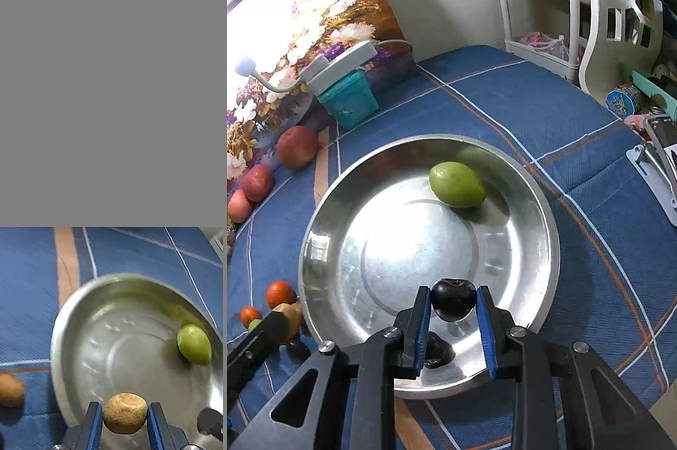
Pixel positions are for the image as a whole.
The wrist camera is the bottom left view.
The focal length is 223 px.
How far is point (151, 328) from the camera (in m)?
0.267
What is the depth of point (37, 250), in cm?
22.6
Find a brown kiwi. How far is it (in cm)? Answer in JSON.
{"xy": [125, 412], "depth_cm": 11.3}
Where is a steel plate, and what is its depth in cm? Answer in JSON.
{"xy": [79, 327], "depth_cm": 20.3}
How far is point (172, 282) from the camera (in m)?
0.335
